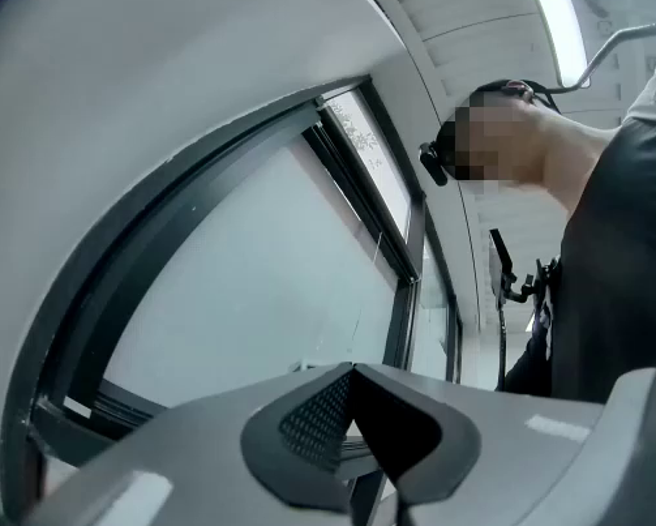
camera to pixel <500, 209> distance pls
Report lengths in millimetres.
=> 1365
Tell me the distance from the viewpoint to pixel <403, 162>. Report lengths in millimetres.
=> 1347
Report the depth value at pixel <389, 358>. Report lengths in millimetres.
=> 763
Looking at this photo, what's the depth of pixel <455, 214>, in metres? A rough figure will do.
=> 1.52
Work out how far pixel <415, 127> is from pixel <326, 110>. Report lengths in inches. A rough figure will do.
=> 39
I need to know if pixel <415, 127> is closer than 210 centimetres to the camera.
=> yep
